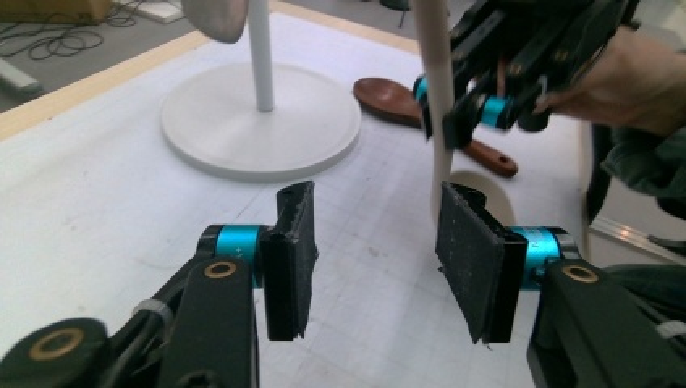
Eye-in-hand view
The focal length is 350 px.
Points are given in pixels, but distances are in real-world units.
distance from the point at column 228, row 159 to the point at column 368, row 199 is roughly 130 millimeters
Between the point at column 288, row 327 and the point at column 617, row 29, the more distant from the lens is the point at column 617, row 29.
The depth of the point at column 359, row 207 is 309 millimeters.
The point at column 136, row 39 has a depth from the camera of 1723 millimeters.
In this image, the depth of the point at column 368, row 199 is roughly 317 millimeters.
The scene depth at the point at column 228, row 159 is 316 millimeters.
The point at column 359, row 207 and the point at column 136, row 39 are 1917 millimeters apart.
